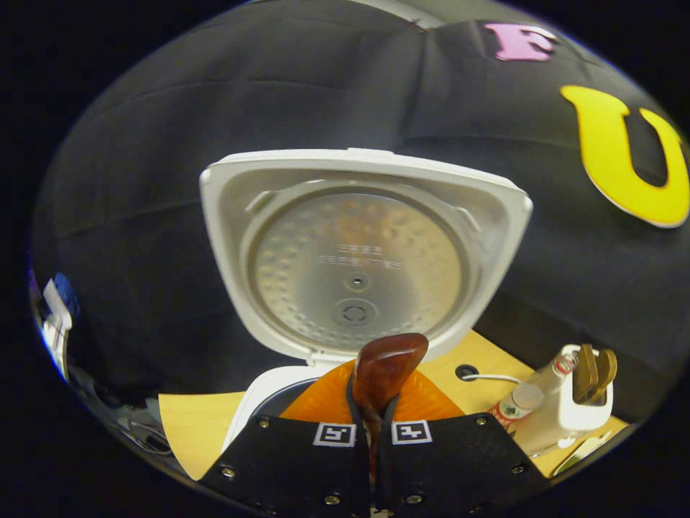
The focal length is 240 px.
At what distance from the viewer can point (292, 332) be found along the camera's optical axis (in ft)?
0.728

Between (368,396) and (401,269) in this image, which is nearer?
(368,396)

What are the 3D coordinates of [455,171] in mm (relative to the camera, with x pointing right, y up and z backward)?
(65, 61, -119)

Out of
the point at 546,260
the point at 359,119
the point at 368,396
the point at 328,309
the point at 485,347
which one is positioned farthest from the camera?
the point at 359,119

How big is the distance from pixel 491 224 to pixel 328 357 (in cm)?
21.2

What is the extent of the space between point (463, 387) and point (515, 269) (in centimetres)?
28.8

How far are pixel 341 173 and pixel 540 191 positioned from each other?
41.2 cm

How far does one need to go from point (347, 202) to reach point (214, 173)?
93mm

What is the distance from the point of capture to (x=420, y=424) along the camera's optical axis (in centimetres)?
6.0

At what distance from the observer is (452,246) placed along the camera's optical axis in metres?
0.154

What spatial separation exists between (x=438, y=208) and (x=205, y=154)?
0.783 meters

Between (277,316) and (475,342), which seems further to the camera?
(475,342)

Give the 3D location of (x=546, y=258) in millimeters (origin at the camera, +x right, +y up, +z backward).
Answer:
(375, 3, -311)

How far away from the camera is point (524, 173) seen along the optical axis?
1.037ft

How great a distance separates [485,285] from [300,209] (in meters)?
0.157

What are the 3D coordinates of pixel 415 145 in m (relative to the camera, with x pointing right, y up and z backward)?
(0.180, 0.349, -0.534)

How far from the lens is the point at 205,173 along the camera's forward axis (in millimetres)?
126

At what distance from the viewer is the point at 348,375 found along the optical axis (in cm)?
11.3

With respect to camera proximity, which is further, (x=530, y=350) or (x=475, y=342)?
(x=475, y=342)

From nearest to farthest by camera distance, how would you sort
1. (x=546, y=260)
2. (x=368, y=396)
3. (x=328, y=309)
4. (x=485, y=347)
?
(x=368, y=396) < (x=328, y=309) < (x=546, y=260) < (x=485, y=347)

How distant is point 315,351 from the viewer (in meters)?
0.232

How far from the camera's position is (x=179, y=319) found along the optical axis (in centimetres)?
76.3

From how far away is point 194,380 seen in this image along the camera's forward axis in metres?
0.601
